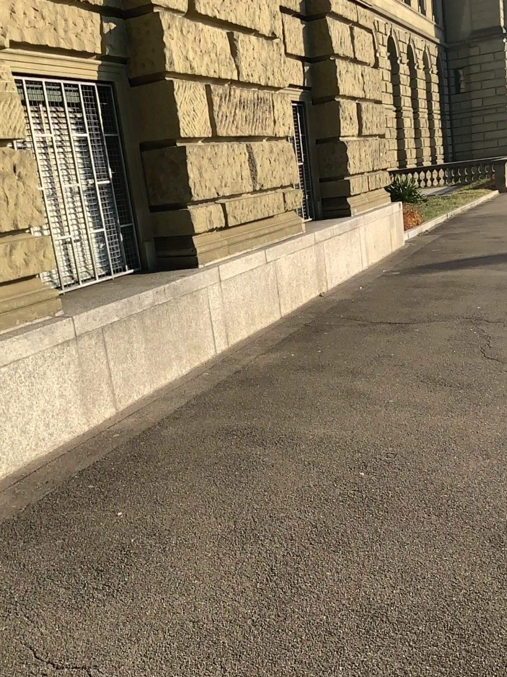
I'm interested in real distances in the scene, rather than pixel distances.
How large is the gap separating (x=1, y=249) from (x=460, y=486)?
2.74m

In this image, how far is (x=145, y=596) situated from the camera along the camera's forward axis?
98.9 inches

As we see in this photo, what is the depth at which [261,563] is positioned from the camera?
104 inches

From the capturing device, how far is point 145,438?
399cm

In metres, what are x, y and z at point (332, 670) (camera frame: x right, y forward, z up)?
(0.24, 2.08, -1.00)

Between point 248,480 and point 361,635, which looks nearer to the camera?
point 361,635

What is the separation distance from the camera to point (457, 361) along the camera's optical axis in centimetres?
481

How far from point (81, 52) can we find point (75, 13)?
0.26 meters

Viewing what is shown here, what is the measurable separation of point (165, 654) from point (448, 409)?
2.34 m

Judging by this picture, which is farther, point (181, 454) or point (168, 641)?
point (181, 454)

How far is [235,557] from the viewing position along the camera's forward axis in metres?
2.70

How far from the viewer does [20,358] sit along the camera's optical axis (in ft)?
12.3

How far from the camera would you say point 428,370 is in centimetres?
469

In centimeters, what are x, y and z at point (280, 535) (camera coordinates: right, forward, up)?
(11, 284, -81)

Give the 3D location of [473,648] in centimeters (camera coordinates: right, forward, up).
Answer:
(67, 211, -95)

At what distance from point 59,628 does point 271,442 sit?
5.48 ft

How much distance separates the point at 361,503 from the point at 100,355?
203cm

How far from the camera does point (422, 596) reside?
2.37 meters

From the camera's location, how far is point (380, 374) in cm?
475

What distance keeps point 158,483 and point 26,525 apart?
64 centimetres

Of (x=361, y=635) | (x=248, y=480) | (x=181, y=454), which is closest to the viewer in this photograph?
(x=361, y=635)

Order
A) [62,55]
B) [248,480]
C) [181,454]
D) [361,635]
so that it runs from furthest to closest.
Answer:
[62,55] > [181,454] > [248,480] > [361,635]
